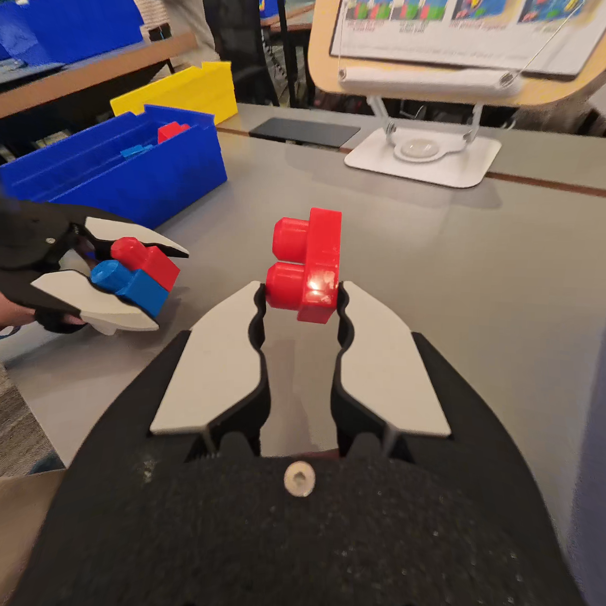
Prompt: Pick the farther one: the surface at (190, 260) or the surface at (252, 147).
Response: The surface at (252, 147).

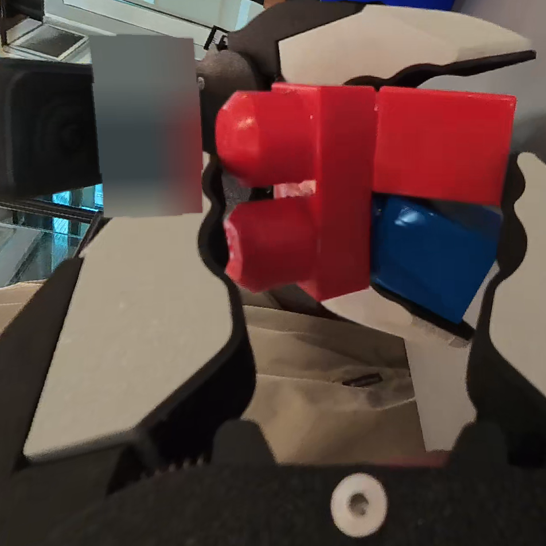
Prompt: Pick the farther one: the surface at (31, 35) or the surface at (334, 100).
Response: The surface at (31, 35).

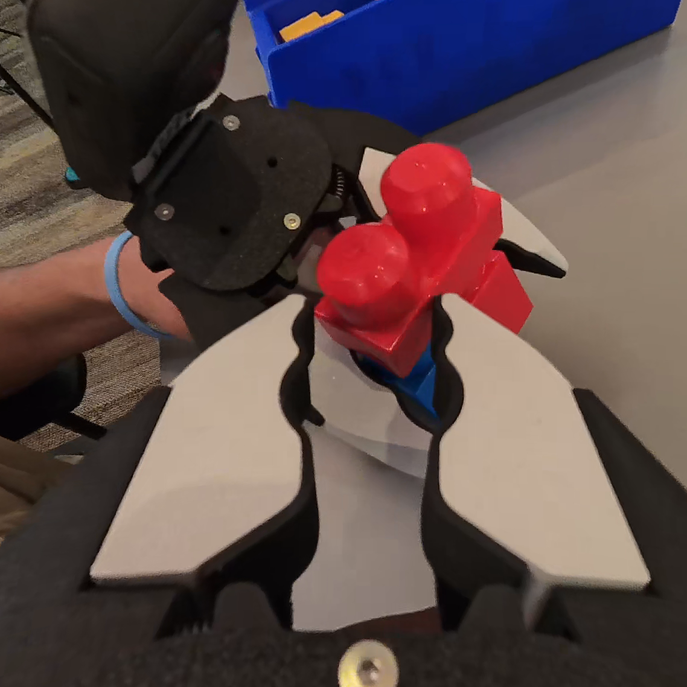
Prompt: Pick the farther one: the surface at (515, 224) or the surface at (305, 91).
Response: The surface at (305, 91).

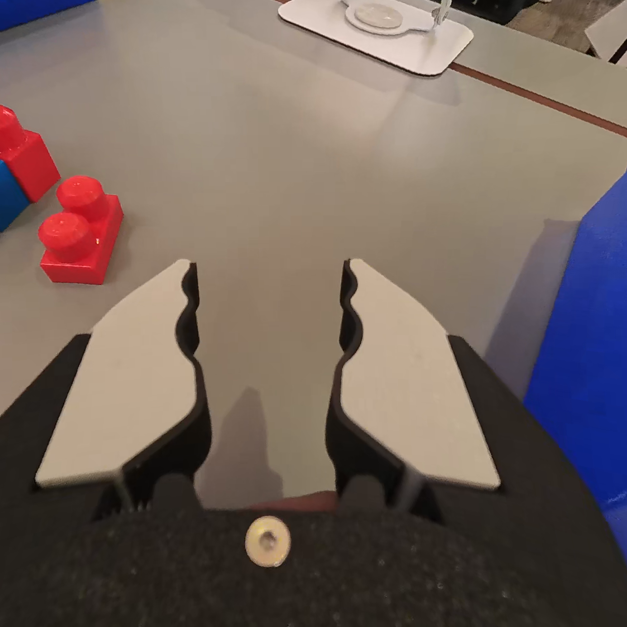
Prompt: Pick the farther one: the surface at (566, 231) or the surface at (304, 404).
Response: The surface at (566, 231).

